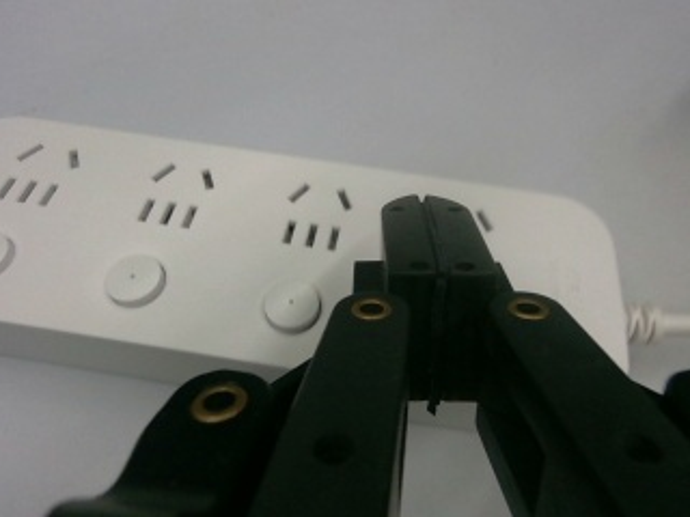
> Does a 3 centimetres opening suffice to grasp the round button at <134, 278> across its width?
yep
